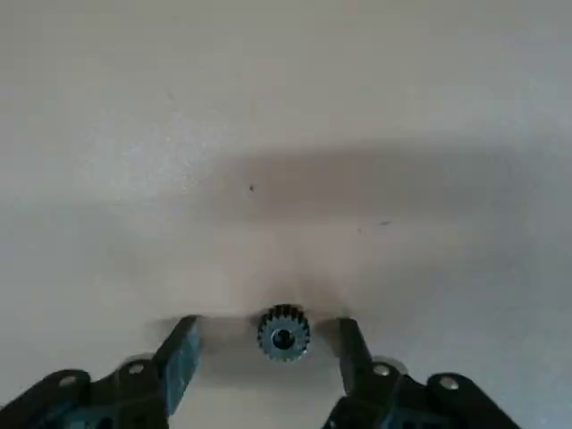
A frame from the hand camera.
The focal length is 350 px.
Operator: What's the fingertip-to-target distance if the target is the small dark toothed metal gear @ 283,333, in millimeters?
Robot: 12 mm in a straight line.
